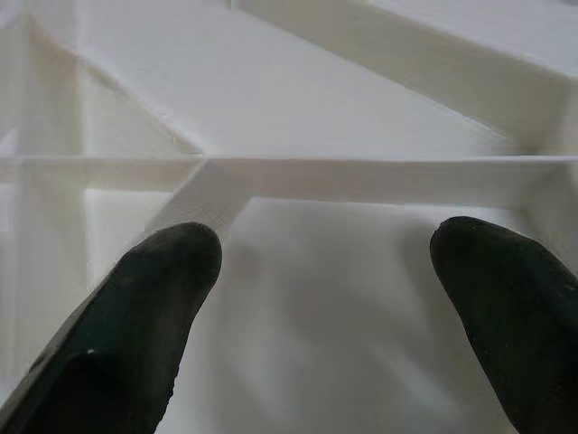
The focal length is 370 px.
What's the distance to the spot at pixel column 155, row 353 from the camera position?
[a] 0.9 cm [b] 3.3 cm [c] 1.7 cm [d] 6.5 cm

d

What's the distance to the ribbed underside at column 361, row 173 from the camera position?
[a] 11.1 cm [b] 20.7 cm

a

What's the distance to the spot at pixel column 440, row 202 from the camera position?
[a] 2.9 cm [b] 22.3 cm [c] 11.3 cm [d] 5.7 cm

c

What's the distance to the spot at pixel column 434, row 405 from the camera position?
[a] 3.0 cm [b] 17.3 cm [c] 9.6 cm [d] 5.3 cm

c

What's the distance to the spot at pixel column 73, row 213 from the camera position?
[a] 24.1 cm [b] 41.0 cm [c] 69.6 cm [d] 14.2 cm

d

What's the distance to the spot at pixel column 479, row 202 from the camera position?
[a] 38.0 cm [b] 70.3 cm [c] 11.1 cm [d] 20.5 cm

c

